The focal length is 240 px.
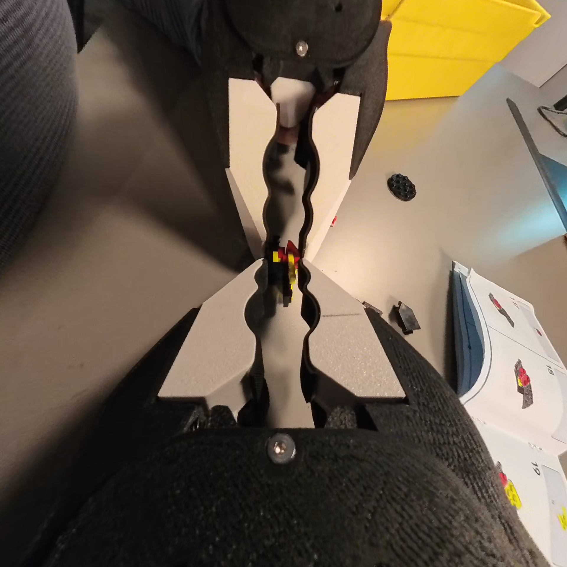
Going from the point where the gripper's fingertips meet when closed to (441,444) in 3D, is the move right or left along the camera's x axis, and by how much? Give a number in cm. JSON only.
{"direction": "right", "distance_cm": 3.6}

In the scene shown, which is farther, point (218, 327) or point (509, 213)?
point (509, 213)

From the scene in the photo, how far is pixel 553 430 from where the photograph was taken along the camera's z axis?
0.175 metres

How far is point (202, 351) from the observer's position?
7.7 centimetres

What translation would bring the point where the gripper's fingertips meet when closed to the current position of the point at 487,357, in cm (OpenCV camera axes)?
(14.4, 6.6, 1.4)

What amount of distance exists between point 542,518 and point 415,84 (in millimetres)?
426

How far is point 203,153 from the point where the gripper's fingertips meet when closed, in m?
0.112

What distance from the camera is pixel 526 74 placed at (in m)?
2.228

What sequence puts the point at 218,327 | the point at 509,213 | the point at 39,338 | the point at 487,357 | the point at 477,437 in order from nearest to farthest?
1. the point at 477,437
2. the point at 218,327
3. the point at 39,338
4. the point at 487,357
5. the point at 509,213

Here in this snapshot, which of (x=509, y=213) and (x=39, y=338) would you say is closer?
(x=39, y=338)

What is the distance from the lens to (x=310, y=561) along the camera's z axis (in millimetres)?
37

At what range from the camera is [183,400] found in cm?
6.4

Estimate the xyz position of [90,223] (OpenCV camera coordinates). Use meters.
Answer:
(-0.114, -0.036, 0.141)

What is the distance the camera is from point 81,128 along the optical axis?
161mm

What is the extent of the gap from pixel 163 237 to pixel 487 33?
41.6cm

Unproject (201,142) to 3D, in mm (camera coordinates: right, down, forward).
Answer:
(-65, -112, 188)

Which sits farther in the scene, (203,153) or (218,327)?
(203,153)

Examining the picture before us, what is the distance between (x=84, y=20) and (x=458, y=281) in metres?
0.392

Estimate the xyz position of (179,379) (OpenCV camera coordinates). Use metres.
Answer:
(-0.030, 0.028, 0.069)

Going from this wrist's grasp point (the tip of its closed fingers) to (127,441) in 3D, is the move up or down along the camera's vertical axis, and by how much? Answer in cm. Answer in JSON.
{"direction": "down", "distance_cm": 5.0}

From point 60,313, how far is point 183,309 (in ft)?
0.189

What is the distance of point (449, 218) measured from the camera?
0.256m

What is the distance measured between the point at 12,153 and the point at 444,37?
37.3 cm

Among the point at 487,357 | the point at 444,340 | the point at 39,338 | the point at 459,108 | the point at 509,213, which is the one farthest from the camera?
the point at 459,108

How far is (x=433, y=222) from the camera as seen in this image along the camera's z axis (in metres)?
0.244

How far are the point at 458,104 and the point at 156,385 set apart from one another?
53.2 centimetres

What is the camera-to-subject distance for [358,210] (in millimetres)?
217
